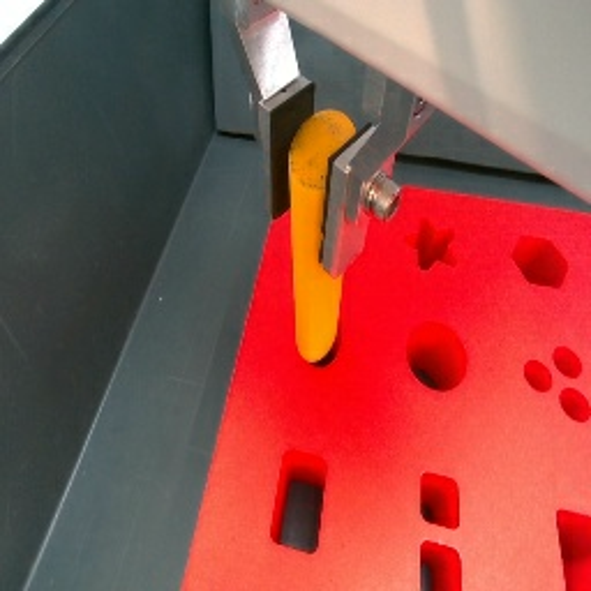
How far off is the spot at pixel (213, 405) from whoever took this picture? Answer: About 26.2 cm
please estimate depth for the spot at pixel (557, 93) Answer: About 5.6 cm
I'd like the distance from the camera to the spot at pixel (506, 273). Answer: About 23.6 cm
Give me the range from the camera to the spot at pixel (518, 449). Answer: About 18.8 cm
Determine the distance from the spot at pixel (86, 81) to the spot at pixel (506, 273). Answer: About 30.6 cm
Estimate how far from the lens the spot at pixel (86, 81) is. Answer: About 25.6 cm
If I'm looking through this camera, how far away is the spot at pixel (354, 268)? Answer: About 24.4 cm
dist the spot at pixel (557, 93) to the spot at pixel (232, 416)? Answer: About 18.2 cm
